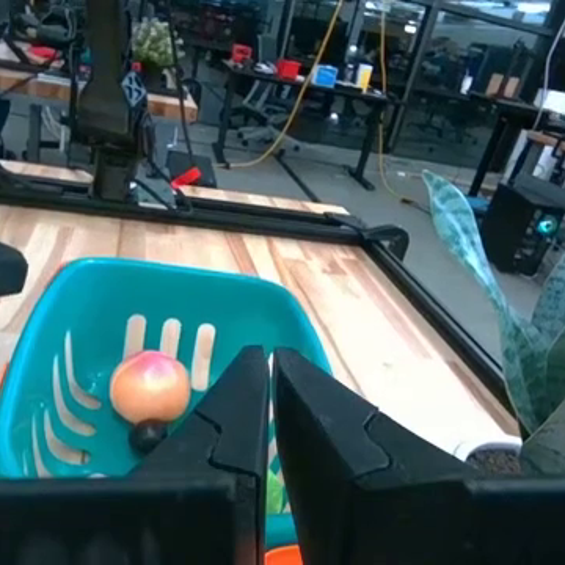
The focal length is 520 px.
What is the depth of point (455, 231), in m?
0.311
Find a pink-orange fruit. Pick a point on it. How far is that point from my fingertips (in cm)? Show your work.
Where the fingertips would meet: pixel (277, 369), depth ≈ 10.9 cm
Pink-orange fruit: pixel (151, 385), depth ≈ 38.7 cm
Forward = object depth - fingertip depth = 38.7 - 10.9 = 27.8 cm
Right of the fingertips ≈ -6.8 cm
Down from the fingertips ≈ 5.9 cm
Distance = sqrt(forward^2 + right^2 + down^2) = sqrt(27.8^2 + (-6.8)^2 + 5.9^2) = 29.2 cm
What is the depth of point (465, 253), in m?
0.304
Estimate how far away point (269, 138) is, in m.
3.855
